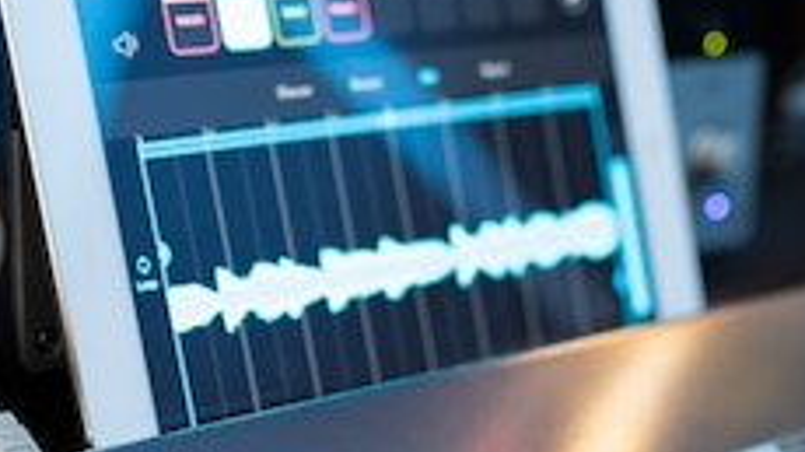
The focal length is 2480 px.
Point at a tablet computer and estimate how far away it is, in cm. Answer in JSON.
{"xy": [337, 134], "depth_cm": 60.4}
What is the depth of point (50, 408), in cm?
59.8
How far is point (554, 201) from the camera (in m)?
0.643
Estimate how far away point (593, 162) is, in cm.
65.0
